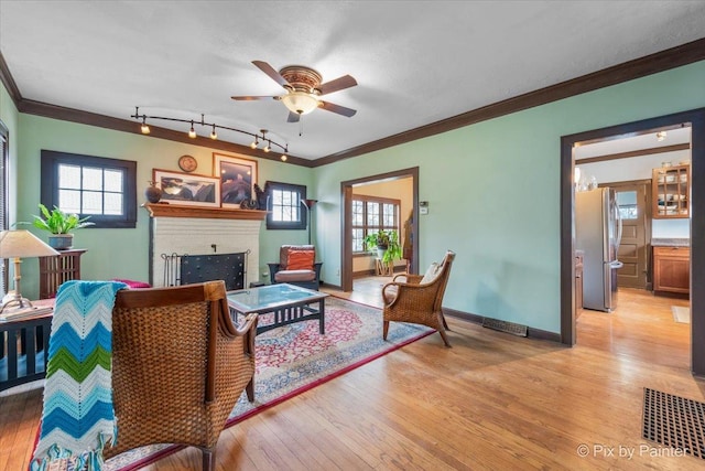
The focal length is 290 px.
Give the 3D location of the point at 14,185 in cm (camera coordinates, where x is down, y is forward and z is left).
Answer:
(-57, 331, 386)

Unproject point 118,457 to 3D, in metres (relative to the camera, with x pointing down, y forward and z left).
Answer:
(1.20, 1.57, 1.27)

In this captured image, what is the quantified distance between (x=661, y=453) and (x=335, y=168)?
17.8 feet

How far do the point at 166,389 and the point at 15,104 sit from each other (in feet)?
13.9

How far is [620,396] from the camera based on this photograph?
6.93 feet

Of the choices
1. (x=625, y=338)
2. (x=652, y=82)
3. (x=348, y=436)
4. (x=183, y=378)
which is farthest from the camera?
(x=625, y=338)

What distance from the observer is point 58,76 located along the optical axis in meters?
2.92

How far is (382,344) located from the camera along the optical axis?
10.0ft

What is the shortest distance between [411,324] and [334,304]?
1.42 meters

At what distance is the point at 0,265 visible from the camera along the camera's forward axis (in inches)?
105

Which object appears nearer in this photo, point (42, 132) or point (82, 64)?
point (82, 64)

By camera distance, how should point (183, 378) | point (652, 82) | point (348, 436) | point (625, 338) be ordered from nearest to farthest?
point (183, 378)
point (348, 436)
point (652, 82)
point (625, 338)

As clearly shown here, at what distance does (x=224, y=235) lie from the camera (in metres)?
4.96

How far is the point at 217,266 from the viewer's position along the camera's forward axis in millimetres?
4844

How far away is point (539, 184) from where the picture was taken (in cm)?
324

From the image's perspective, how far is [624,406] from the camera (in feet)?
6.55

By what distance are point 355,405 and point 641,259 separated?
255 inches

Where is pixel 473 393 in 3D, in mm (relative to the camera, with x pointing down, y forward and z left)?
(1182, 2172, -905)

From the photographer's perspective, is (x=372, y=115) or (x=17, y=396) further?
(x=372, y=115)

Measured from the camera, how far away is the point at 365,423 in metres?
1.84

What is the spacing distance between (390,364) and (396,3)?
2.81 metres

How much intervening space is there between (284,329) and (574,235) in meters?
3.39

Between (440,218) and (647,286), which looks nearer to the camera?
(440,218)
